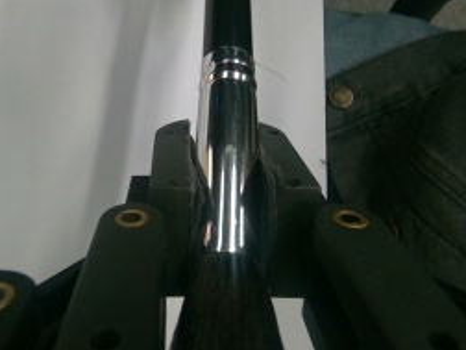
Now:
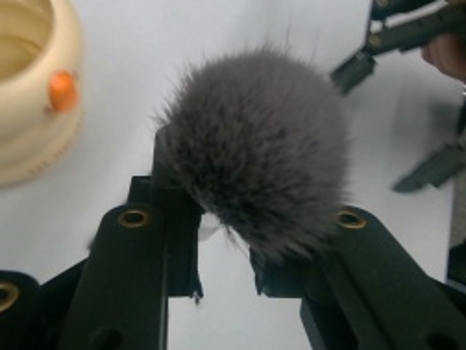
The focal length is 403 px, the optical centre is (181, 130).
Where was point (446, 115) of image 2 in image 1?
out of view
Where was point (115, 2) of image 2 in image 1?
out of view
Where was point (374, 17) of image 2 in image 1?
moved
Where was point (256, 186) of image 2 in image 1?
moved
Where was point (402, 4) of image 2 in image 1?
moved
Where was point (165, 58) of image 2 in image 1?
out of view
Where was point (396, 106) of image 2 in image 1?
out of view
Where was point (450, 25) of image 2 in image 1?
out of view
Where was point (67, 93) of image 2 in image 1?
out of view
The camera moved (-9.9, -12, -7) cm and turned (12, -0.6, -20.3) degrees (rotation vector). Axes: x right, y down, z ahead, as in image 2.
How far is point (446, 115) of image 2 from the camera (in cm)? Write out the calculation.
In image 1: out of view, so can't triangulate
Depth: about 35.5 cm
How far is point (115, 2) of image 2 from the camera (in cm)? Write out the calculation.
In image 1: out of view, so can't triangulate
Depth: about 32.9 cm
